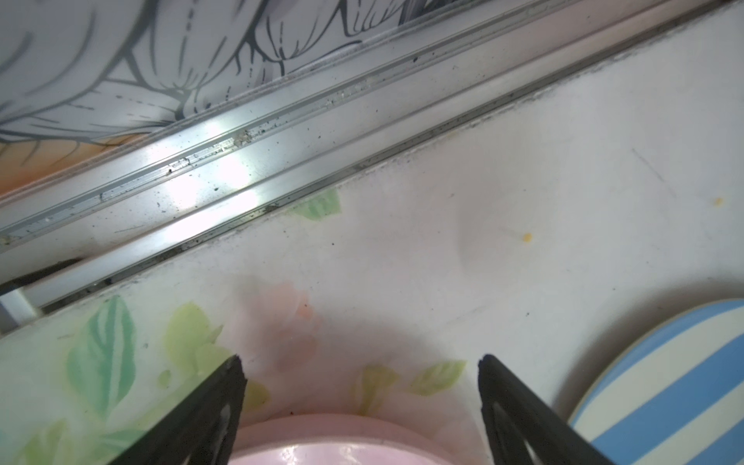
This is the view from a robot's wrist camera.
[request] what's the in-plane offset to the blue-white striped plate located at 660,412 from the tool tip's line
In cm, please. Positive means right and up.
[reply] 17.7, -7.6
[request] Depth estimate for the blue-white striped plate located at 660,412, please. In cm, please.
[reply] 15.6
